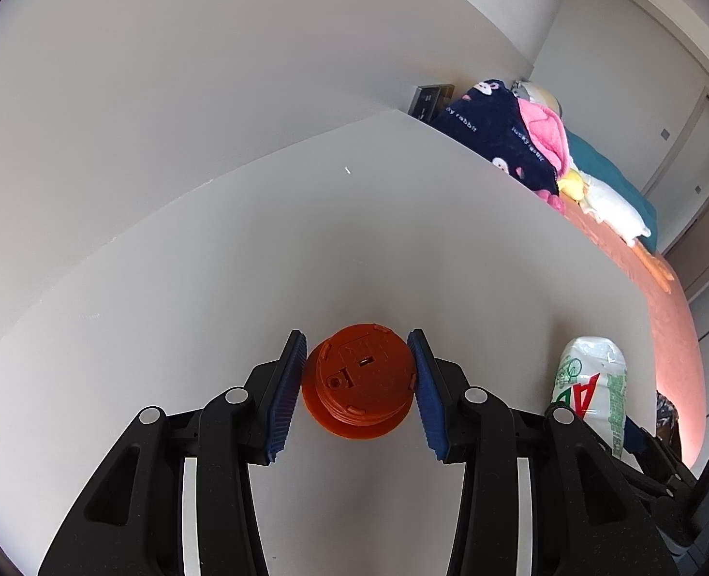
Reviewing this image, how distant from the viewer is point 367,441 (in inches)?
5.14

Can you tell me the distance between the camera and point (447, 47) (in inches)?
13.86

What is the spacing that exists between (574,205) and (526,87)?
0.820 m

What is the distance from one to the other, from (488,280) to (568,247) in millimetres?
169

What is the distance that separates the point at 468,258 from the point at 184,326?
203 mm

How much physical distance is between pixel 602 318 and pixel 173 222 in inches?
15.58

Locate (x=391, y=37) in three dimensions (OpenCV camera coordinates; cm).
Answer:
(4.0, -27.6, 24.2)

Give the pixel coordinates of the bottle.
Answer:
(592, 386)

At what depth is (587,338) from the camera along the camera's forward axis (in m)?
0.158

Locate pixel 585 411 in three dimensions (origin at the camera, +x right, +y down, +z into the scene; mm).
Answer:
(138, 77, 128)

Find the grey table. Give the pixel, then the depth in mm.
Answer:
(212, 279), 159 mm

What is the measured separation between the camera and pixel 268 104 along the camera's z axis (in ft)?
0.647

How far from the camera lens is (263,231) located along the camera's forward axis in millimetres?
188

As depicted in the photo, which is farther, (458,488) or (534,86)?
(534,86)

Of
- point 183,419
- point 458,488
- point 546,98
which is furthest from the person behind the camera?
point 546,98

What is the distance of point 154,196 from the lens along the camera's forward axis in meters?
0.165

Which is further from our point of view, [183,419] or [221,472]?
[183,419]

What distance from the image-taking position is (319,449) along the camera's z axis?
0.406 feet

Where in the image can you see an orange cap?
[360,384]

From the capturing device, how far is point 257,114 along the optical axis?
195mm
